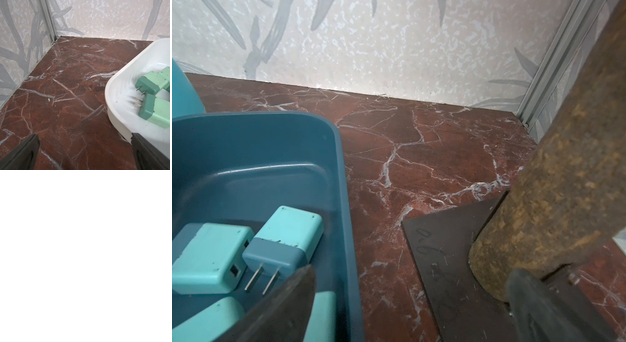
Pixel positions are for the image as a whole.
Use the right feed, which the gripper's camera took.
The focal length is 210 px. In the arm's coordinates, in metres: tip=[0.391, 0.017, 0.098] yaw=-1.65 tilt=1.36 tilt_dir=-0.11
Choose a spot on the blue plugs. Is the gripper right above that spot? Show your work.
Blue plugs: at (206, 257)
Where the gripper would land: (395, 335)
Offset right in the picture: about -0.138 m
Offset up in the picture: about 0.029 m
Picture right, in the arm's axes = (cos(yaw), sin(yaw)) = (cos(-1.65), sin(-1.65)) = (-0.079, -0.997)
Picture up, in the arm's axes = (-sin(yaw), cos(yaw)) = (0.997, -0.079)
Move = offset right * picture right + offset up * picture up = -0.138 * (-0.079, -0.997) + 0.029 * (0.997, -0.079) = (0.040, 0.135) m
Target = tip + move = (0.391, 0.017) + (0.040, 0.135) = (0.431, 0.152) m
Distance to move = sqrt(0.040^2 + 0.135^2) = 0.141 m
Lined up (within 0.02 m)? 0.141 >= 0.02, so no
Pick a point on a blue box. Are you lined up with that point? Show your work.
Blue box: at (326, 152)
Where the gripper would land: (395, 335)
Offset right in the picture: about -0.091 m
Offset up in the picture: about 0.144 m
Picture right, in the arm's axes = (cos(yaw), sin(yaw)) = (cos(-1.65), sin(-1.65)) = (-0.079, -0.997)
Picture up, in the arm's axes = (-sin(yaw), cos(yaw)) = (0.997, -0.079)
Move = offset right * picture right + offset up * picture up = -0.091 * (-0.079, -0.997) + 0.144 * (0.997, -0.079) = (0.151, 0.079) m
Target = tip + move = (0.391, 0.017) + (0.151, 0.079) = (0.542, 0.096) m
Distance to move = sqrt(0.151^2 + 0.079^2) = 0.170 m
Lined up (within 0.02 m)? 0.170 >= 0.02, so no
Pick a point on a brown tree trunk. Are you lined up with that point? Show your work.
Brown tree trunk: at (584, 164)
Where the gripper would land: (395, 335)
Offset right in the picture: about 0.073 m
Offset up in the picture: about 0.030 m
Picture right, in the arm's axes = (cos(yaw), sin(yaw)) = (cos(-1.65), sin(-1.65)) = (-0.079, -0.997)
Picture up, in the arm's axes = (-sin(yaw), cos(yaw)) = (0.997, -0.079)
Move = offset right * picture right + offset up * picture up = 0.073 * (-0.079, -0.997) + 0.030 * (0.997, -0.079) = (0.024, -0.075) m
Target = tip + move = (0.391, 0.017) + (0.024, -0.075) = (0.415, -0.058) m
Distance to move = sqrt(0.024^2 + (-0.075)^2) = 0.079 m
Lined up (within 0.02 m)? 0.079 >= 0.02, so no
